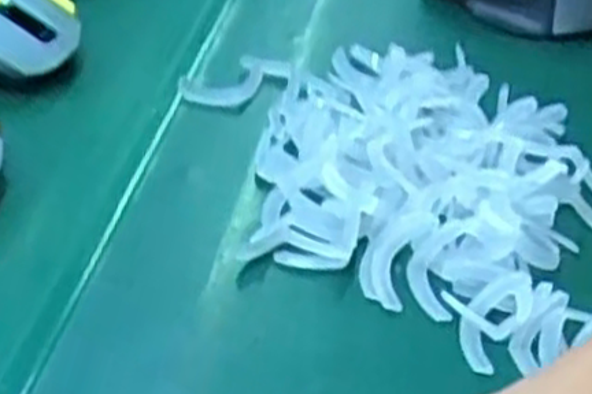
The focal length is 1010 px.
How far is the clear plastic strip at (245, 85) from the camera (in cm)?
53.9
